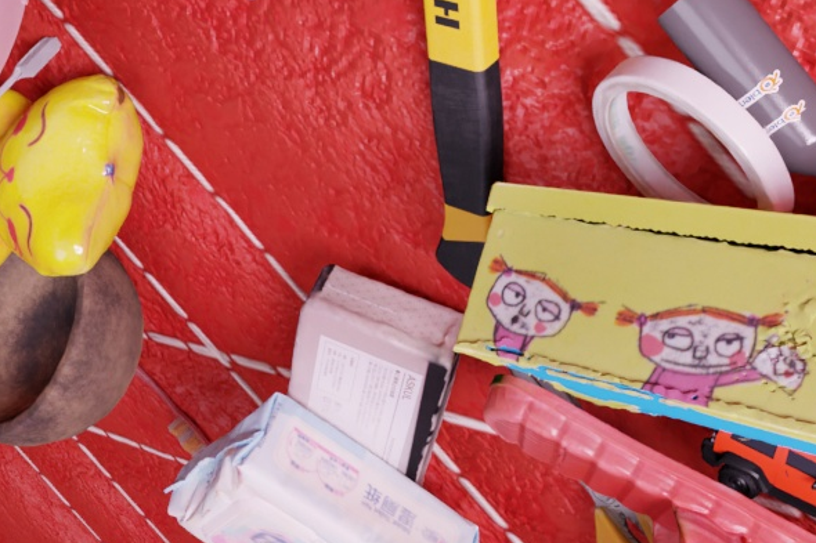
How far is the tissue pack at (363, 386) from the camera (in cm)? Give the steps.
Edges: (435, 302), (377, 456)
Physical size ≈ 9.9 cm
Apparent size = √((435 - 377)² + (456 - 302)²) = 165 px
Focal length ≈ 1270 px
Depth = focal length × physical size / apparent size = 1270 × 9.9 / 165 = 76.2 cm
